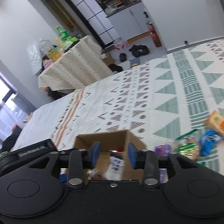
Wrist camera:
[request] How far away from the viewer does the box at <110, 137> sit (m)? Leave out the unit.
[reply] 0.268
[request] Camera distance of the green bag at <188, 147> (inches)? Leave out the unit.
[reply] 8.2
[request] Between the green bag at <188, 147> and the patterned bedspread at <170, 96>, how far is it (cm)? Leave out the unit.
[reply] 19.2
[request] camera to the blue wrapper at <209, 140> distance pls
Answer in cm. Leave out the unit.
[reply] 19.1
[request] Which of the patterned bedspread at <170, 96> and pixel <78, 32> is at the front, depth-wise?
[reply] patterned bedspread at <170, 96>
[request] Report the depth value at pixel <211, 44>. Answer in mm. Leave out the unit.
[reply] 374
